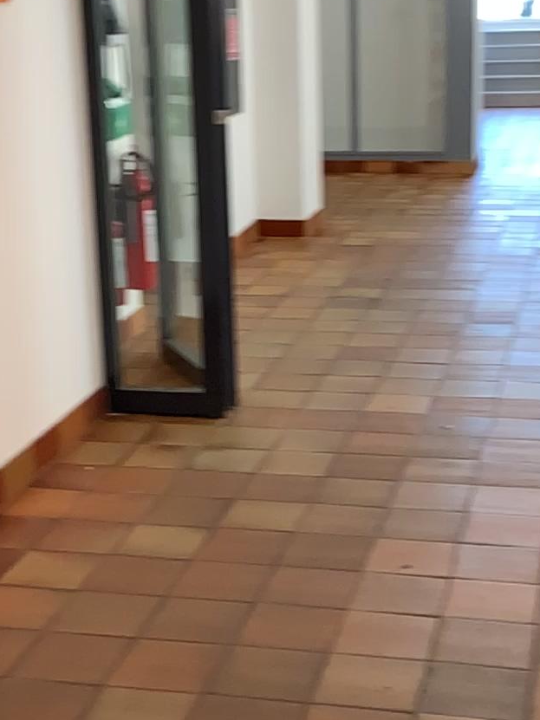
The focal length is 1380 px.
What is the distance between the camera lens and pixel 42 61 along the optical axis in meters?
4.77

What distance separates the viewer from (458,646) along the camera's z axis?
344 cm

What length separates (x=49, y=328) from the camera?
16.1ft

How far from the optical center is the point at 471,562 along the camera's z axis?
393 centimetres

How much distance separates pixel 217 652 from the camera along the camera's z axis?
11.3 feet

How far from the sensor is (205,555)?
405 centimetres
